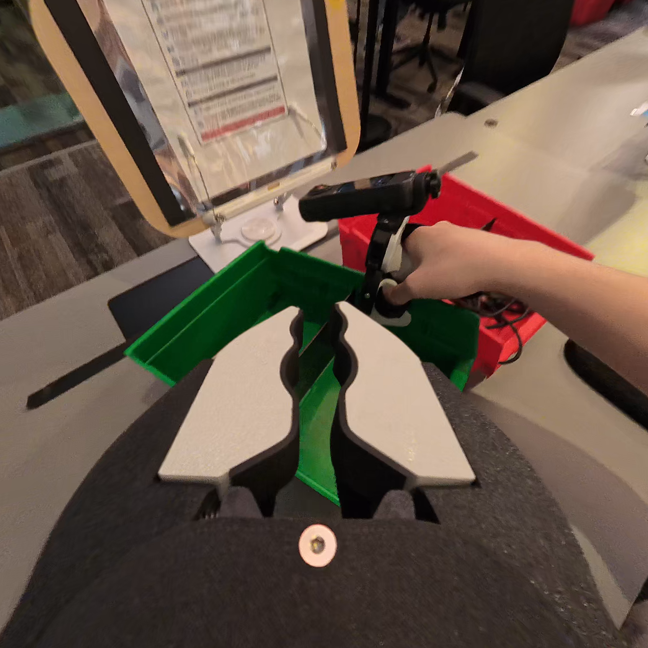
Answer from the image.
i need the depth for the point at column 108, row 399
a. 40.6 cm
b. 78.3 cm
a
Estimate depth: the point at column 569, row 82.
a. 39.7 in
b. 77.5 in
a
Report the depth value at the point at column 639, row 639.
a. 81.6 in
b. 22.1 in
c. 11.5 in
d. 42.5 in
c
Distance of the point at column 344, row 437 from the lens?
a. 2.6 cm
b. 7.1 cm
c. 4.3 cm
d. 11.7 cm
b
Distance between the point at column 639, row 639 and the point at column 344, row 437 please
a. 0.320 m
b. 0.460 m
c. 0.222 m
b
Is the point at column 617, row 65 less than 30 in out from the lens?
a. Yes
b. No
b
